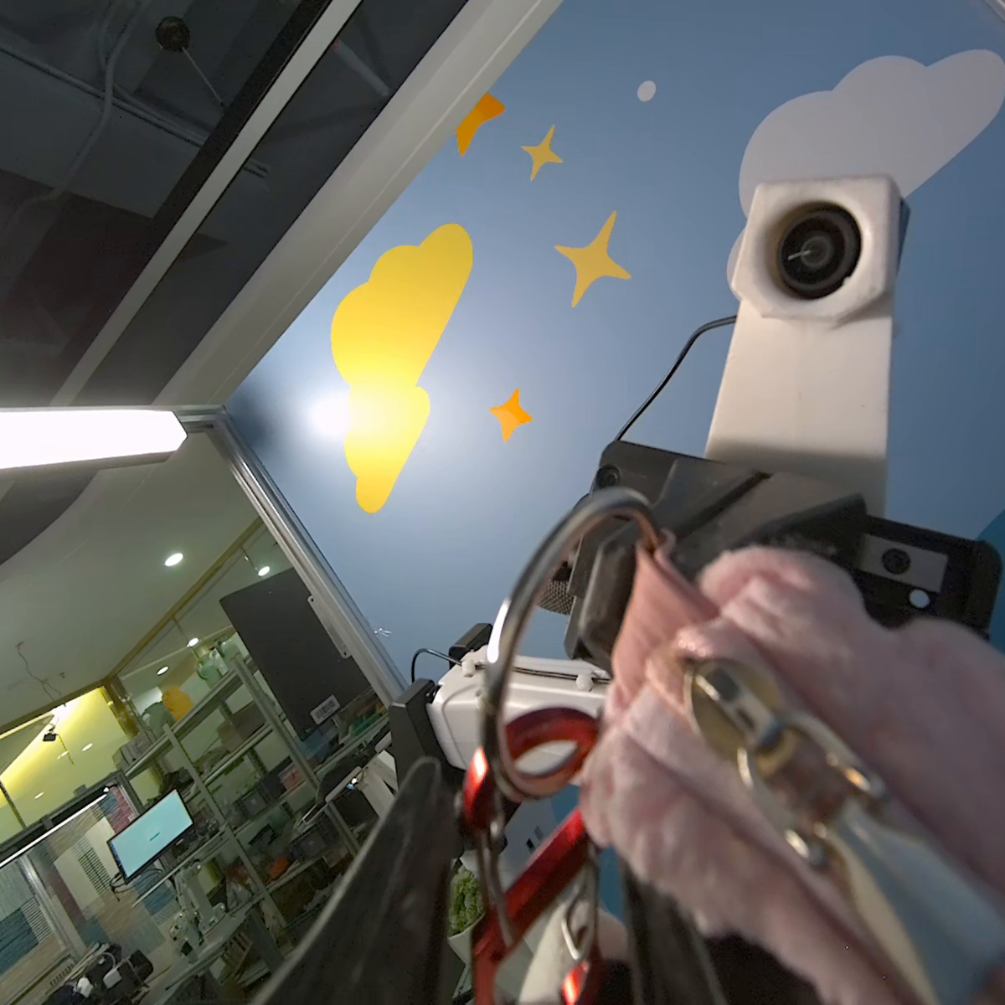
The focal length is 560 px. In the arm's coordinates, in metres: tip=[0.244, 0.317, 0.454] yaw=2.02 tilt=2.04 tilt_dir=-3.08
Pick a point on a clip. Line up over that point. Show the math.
Clip: at (545, 723)
Going straight down, the gripper lands at: (526, 791)
Offset right in the picture ~ 0.009 m
Offset up in the picture ~ 0.005 m
Picture right, in the arm's axes = (cos(yaw), sin(yaw)) = (cos(2.02), sin(2.02)) = (-0.434, 0.901)
Picture up, in the arm's axes = (-sin(yaw), cos(yaw)) = (-0.901, -0.434)
Move = offset right * picture right + offset up * picture up = 0.009 * (-0.434, 0.901) + 0.005 * (-0.901, -0.434) = (-0.008, 0.006) m
New position = tip + move = (0.244, 0.317) + (-0.008, 0.006) = (0.236, 0.323) m
Length of the move = sqrt((-0.008)**2 + 0.006**2) = 0.010 m
Lined up already (within 0.02 m)? 0.010 < 0.02, so yes
